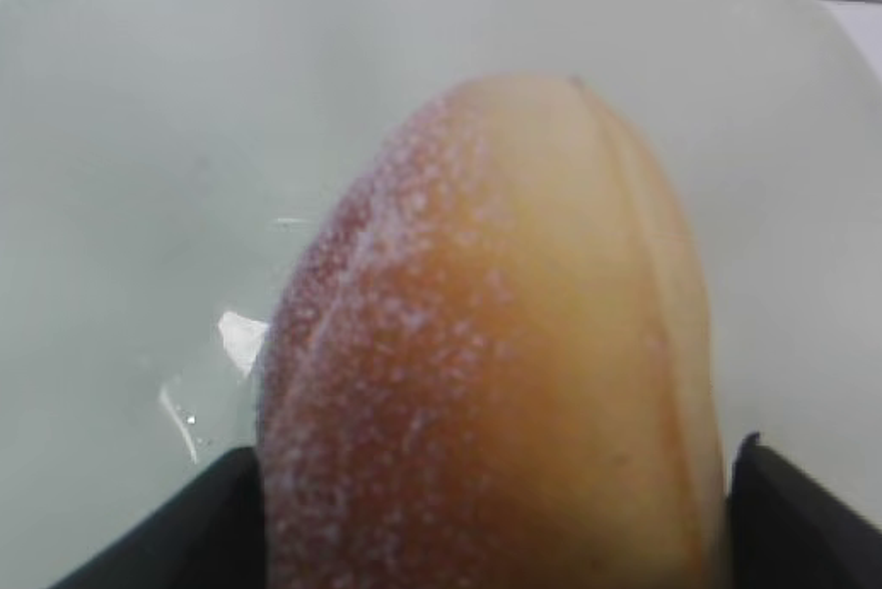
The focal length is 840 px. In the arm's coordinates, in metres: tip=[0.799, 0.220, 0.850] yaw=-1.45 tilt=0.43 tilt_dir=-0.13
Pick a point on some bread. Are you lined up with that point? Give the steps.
Bread: at (488, 434)
Spot straight below the gripper: (499, 507)
Gap right in the image: about -0.004 m
Gap up in the image: about 0.014 m
Image right, in the arm's axes = (cos(yaw), sin(yaw)) = (cos(-1.45), sin(-1.45)) = (0.121, -0.993)
Image up, in the arm's axes = (-sin(yaw), cos(yaw)) = (0.993, 0.121)
Move = gap right * image right + gap up * image up = -0.004 * (0.121, -0.993) + 0.014 * (0.993, 0.121) = (0.013, 0.006) m
Target = tip + move = (0.799, 0.220) + (0.013, 0.006) = (0.812, 0.226) m
Length of the move = sqrt(0.013^2 + 0.006^2) = 0.014 m
Lined up (within 0.02 m)? 0.014 < 0.02, so yes
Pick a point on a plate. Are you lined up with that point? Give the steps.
Plate: at (159, 116)
Spot straight below the gripper: (499, 507)
Gap right in the image: about -0.060 m
Gap up in the image: about 0.067 m
Image right, in the arm's axes = (cos(yaw), sin(yaw)) = (cos(-1.45), sin(-1.45)) = (0.121, -0.993)
Image up, in the arm's axes = (-sin(yaw), cos(yaw)) = (0.993, 0.121)
Move = gap right * image right + gap up * image up = -0.060 * (0.121, -0.993) + 0.067 * (0.993, 0.121) = (0.059, 0.068) m
Target = tip + move = (0.799, 0.220) + (0.059, 0.068) = (0.858, 0.288) m
Length of the move = sqrt(0.059^2 + 0.068^2) = 0.090 m
Lined up (within 0.02 m)? 0.090 >= 0.02, so no
